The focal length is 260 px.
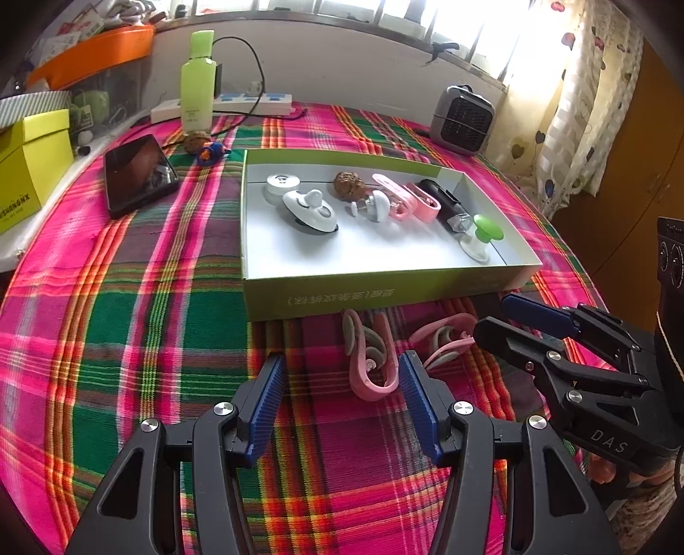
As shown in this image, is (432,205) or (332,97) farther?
(332,97)

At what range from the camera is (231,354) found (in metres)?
0.13

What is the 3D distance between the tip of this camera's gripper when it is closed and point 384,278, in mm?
47

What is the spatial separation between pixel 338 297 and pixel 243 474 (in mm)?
101

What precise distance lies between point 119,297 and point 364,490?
179 mm

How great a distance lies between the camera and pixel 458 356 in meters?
0.15

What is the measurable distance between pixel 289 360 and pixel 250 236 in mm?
92

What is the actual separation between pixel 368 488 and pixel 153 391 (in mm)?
116

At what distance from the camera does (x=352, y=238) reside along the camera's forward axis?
0.20 metres

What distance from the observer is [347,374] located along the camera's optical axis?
133 millimetres

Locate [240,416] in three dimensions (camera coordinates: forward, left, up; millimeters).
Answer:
(73, 32, -40)

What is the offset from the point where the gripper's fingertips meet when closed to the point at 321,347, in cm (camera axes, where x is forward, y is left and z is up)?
(0.9, 1.1, 0.4)

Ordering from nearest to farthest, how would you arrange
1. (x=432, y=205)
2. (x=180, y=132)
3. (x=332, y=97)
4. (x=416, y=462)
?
(x=416, y=462)
(x=432, y=205)
(x=180, y=132)
(x=332, y=97)

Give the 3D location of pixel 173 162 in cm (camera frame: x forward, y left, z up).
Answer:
(22.2, 18.6, 14.2)

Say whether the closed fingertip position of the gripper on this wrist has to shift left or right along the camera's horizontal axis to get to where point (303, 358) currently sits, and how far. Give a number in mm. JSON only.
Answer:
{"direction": "left", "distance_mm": 20}

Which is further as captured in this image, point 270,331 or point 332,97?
point 332,97

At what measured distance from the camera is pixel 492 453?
0.172 feet

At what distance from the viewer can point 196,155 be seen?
0.765 feet

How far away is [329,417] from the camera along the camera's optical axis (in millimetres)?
118

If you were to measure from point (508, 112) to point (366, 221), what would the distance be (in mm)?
735

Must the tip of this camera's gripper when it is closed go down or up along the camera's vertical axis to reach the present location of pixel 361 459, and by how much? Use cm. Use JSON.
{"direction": "down", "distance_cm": 4.6}

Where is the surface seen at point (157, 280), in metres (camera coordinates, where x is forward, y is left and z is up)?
(0.139, 0.118, 0.006)

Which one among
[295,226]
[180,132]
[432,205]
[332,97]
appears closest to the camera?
[295,226]

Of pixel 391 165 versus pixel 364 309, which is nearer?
pixel 364 309

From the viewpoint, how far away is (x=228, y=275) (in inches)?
6.02

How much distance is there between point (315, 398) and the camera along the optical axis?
0.12m

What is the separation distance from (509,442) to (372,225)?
0.604 feet
